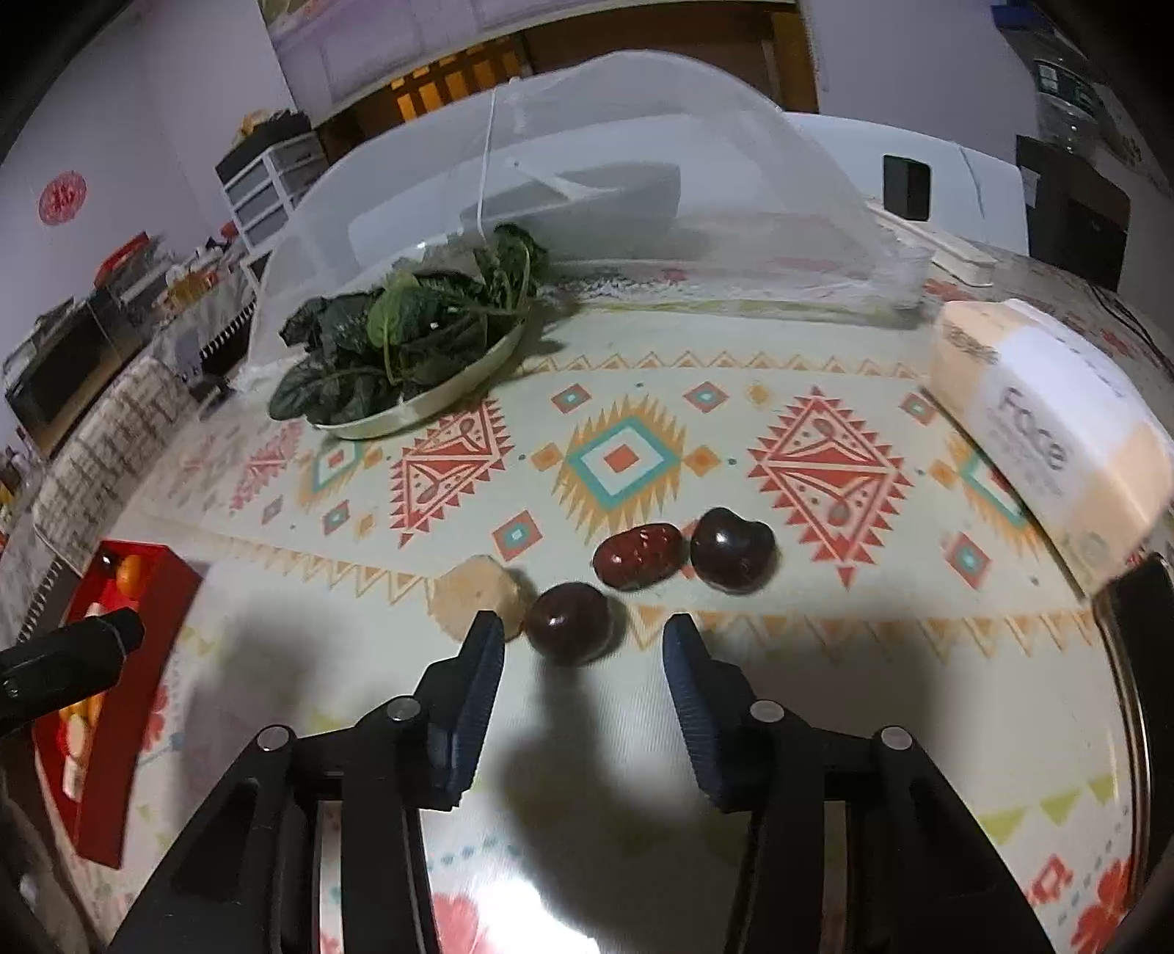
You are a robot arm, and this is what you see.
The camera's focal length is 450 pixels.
Q1. the red date at 637,558 how wide
A1. 0.8 in

Q2. How long do you think the red date at 637,558 is?
[a] 0.8 in
[b] 0.4 in
[c] 0.6 in
[d] 1.2 in
A2. d

